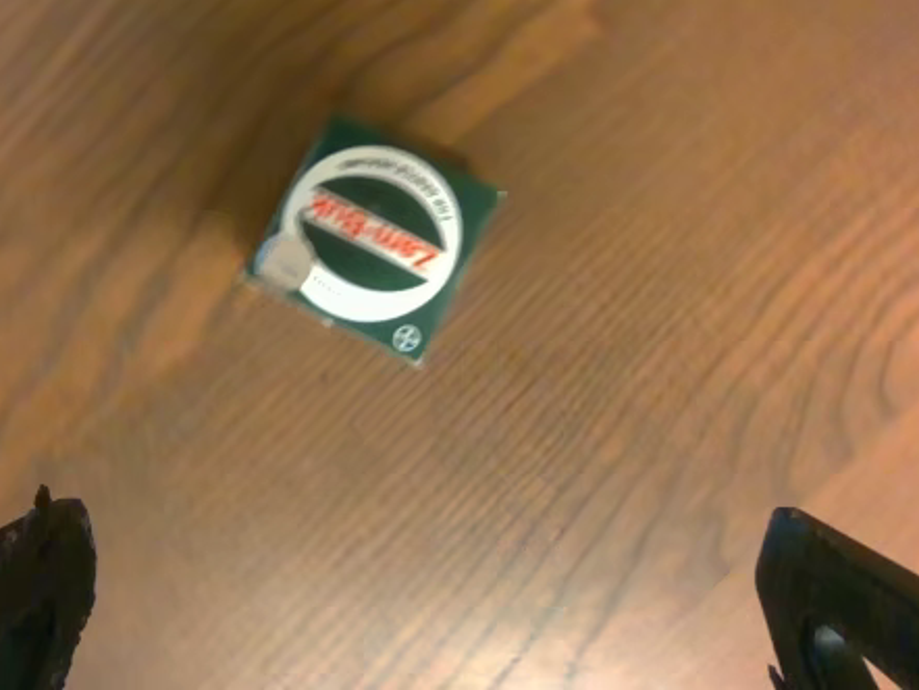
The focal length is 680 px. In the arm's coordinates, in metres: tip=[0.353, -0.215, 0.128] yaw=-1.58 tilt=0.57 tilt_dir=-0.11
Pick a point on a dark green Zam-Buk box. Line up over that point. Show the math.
Dark green Zam-Buk box: pixel (377, 225)
Where the gripper would land: (399, 471)
Gap right in the image: about -0.008 m
Gap up in the image: about 0.078 m
Image right, in the arm's axes = (cos(yaw), sin(yaw)) = (cos(-1.58), sin(-1.58)) = (-0.009, -1.000)
Image up, in the arm's axes = (-sin(yaw), cos(yaw)) = (1.000, -0.009)
Move = gap right * image right + gap up * image up = -0.008 * (-0.009, -1.000) + 0.078 * (1.000, -0.009) = (0.078, 0.007) m
Goal = tip + move = (0.353, -0.215) + (0.078, 0.007) = (0.431, -0.208) m
Length of the move = sqrt(0.078^2 + 0.007^2) = 0.078 m
Already lined up (within 0.02 m)? 0.078 >= 0.02, so no
